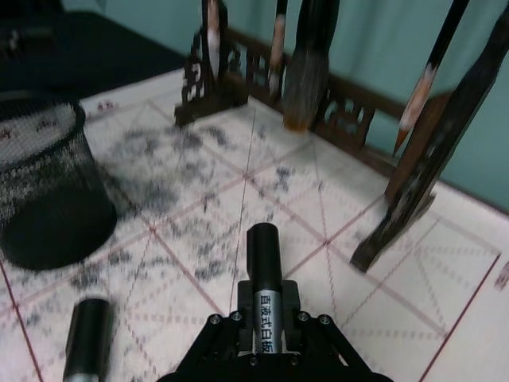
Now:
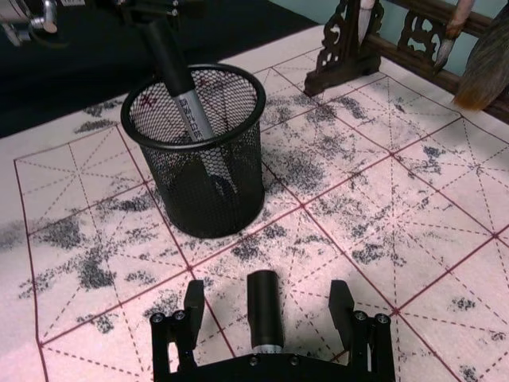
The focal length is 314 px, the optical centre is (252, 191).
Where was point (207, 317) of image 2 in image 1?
[25, 359]
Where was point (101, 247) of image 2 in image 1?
out of view
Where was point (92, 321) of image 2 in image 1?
out of view
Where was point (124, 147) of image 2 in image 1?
out of view
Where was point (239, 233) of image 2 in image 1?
[81, 261]
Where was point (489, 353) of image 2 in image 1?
hidden
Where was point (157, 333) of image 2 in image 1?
on the gripper
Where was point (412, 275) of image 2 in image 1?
hidden
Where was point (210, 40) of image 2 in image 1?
[91, 76]
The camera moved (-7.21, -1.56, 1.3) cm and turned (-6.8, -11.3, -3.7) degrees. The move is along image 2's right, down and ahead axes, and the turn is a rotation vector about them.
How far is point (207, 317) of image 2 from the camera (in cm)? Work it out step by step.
In image 1: (25, 359)
Lens distortion: small
With the camera's turn undone = (25, 359) rotated by (6.8, 11.3, 3.7) degrees = (109, 288)
Shift in x = 109 - 207 = -98 px
Pixels from centre = 109 - 252 = -143 px
Depth = (focal length * move right - pixels from centre * move ahead) / shift = (314 * (-7.21) - (-143) * 1.3) / (-98) = (-2263.94 - (-185.9)) / (-98) = -2078.04 / (-98) = 21.2 cm
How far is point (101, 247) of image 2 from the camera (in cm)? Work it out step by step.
In image 1: out of view, so can't triangulate
Depth ≈ 24.5 cm
